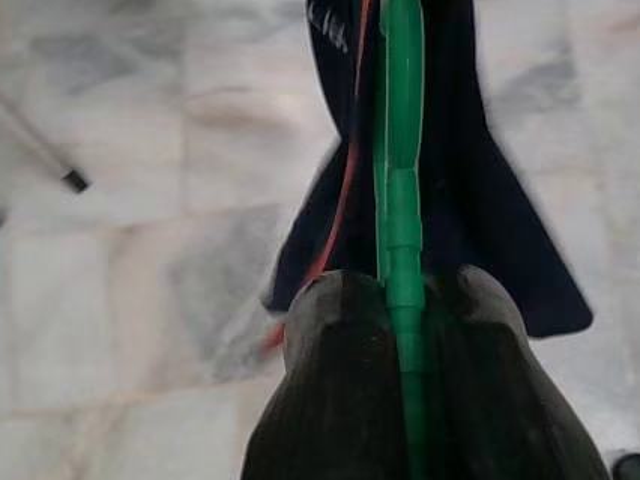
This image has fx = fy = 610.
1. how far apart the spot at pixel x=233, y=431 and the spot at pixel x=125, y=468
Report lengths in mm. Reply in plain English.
144mm or so.
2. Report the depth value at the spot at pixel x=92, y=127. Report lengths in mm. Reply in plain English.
The spot at pixel x=92, y=127 sits about 944mm away.
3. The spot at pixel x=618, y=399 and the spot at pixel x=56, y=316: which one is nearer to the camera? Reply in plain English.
The spot at pixel x=618, y=399 is closer.
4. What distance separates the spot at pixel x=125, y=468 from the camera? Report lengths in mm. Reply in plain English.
It's 766mm away.
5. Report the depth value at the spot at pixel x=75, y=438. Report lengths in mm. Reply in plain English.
I'd say 789mm.
